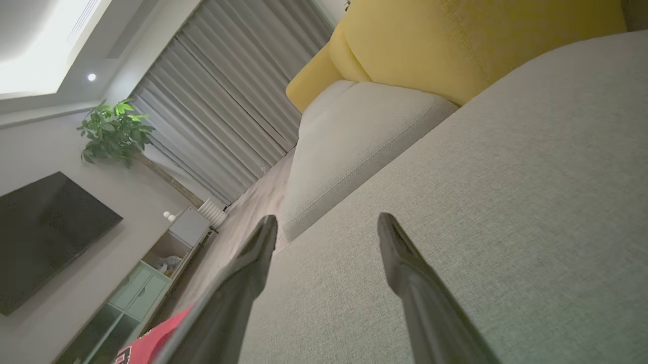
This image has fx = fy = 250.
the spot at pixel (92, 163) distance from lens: 2.70 m
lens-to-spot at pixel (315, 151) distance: 0.88 m
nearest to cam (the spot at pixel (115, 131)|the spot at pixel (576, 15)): the spot at pixel (576, 15)
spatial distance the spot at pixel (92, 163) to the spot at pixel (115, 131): 0.43 m
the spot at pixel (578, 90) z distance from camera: 0.24 m
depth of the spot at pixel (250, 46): 3.18 m
